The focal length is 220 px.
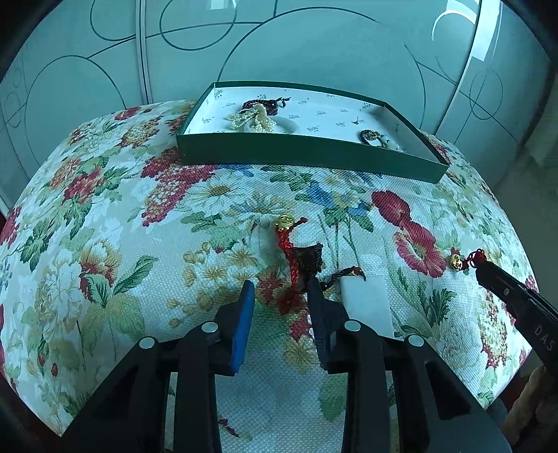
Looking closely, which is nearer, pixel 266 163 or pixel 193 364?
pixel 193 364

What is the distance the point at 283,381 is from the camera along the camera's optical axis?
99 mm

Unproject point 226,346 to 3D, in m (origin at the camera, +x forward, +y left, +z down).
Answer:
(0.069, 0.020, 0.041)

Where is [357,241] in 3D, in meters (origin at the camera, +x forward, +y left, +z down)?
(0.164, -0.061, 0.007)

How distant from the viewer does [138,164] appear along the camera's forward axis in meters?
0.191

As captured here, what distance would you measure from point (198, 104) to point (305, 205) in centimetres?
19.3

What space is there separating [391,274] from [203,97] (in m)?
0.311

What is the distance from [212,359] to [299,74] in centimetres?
45.4

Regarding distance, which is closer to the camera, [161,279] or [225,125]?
[161,279]

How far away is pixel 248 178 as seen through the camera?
19.3 centimetres

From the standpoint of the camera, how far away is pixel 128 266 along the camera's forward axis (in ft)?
0.414

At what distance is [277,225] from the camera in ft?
0.518

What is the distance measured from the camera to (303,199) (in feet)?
0.603

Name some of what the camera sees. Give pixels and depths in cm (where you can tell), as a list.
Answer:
- dark beaded bracelet [371,137]
- shallow dark-green cardboard box [307,153]: 19.8 cm
- cream pearl-bead strand [251,120]
- floral woven tablecloth [139,216]: 15.2 cm
- red cord bracelet [289,258]
- white rectangular card [366,299]: 13.0 cm

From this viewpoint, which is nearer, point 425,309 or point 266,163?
point 425,309

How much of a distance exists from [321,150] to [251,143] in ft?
0.223

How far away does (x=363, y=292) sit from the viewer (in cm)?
13.3

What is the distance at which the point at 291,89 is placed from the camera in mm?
313
